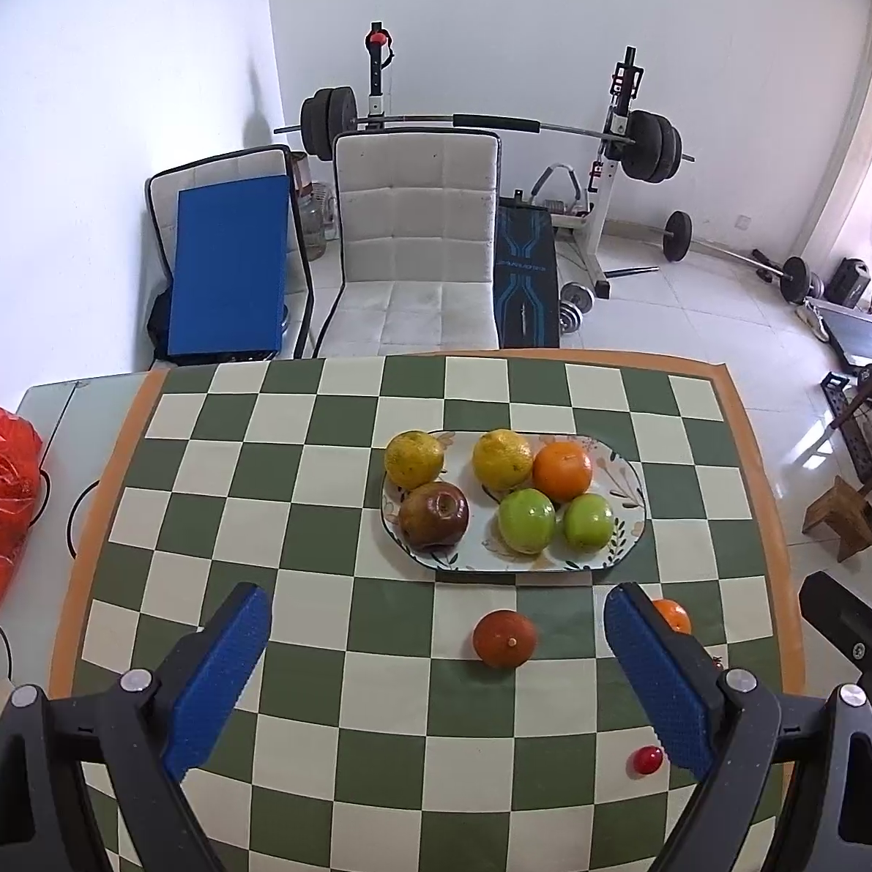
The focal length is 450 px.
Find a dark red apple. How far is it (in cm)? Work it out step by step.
Location: (434, 515)
Edge pixels: (396, 522), (469, 510)
Apparent size = √((469 − 396)² + (522 − 510)²) = 74 px
Physical size ≈ 6.8 cm
Depth = focal length × physical size ÷ apparent size = 450 × 6.8 ÷ 74 = 41.4 cm
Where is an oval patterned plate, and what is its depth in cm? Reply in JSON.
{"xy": [628, 482], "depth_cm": 46.3}
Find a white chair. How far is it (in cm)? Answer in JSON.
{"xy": [418, 248], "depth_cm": 107.4}
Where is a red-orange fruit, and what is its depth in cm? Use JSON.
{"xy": [504, 638], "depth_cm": 35.1}
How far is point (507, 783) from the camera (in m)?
0.326
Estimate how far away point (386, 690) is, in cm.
37.4
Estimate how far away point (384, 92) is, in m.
1.333
